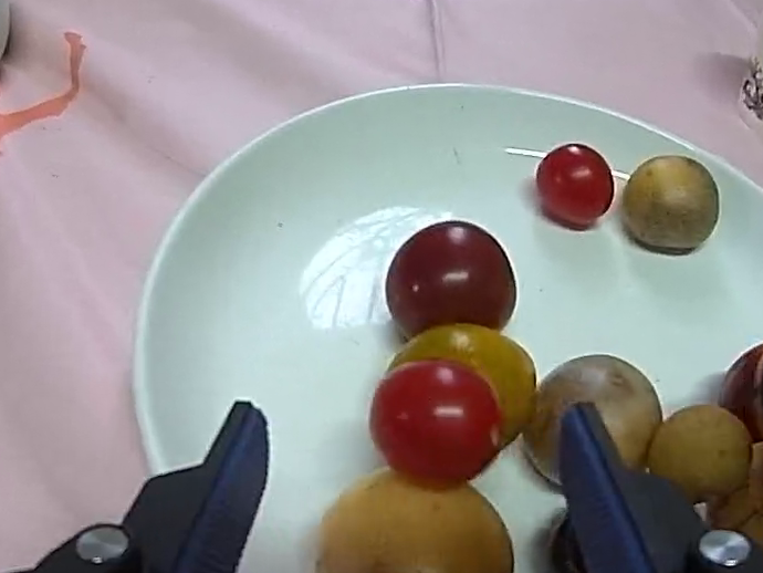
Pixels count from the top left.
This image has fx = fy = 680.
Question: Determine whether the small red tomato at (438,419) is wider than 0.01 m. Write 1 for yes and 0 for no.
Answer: 1

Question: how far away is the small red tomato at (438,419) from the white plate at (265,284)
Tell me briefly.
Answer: Around 0.10 m.

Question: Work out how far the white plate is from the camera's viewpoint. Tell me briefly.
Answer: The depth is 0.22 m.

